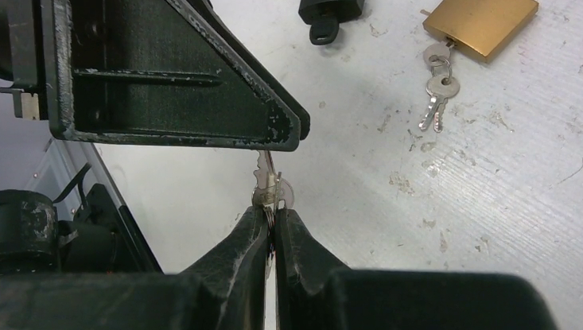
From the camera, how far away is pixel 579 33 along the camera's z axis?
0.23 meters

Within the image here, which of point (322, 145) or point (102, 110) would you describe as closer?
point (102, 110)

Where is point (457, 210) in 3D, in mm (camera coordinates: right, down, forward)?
(111, 30, 234)

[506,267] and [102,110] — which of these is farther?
[506,267]

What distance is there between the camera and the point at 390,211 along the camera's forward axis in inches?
10.11

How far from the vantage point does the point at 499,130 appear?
23.4 cm

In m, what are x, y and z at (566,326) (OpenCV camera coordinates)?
(0.151, 0.089, 0.191)

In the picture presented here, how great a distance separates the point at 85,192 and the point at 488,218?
1.579 feet

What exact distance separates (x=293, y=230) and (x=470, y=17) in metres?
0.22

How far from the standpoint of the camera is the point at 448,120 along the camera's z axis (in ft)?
0.83

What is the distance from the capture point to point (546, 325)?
0.103 ft

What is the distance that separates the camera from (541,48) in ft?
0.77

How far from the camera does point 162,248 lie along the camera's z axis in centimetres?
37.6

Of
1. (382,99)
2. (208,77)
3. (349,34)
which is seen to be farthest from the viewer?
(349,34)

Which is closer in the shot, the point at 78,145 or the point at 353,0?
the point at 353,0

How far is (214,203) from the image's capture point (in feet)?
1.15

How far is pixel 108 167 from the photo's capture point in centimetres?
47.1

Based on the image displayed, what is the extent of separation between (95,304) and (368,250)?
24.4 cm

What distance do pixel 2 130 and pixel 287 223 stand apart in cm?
61.4

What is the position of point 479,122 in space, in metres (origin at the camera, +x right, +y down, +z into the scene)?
(0.129, -0.029, 0.241)

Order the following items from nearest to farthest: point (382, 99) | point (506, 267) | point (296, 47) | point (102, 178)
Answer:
point (506, 267)
point (382, 99)
point (296, 47)
point (102, 178)

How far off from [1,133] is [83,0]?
1.855 feet

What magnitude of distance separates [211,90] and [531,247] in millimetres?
206
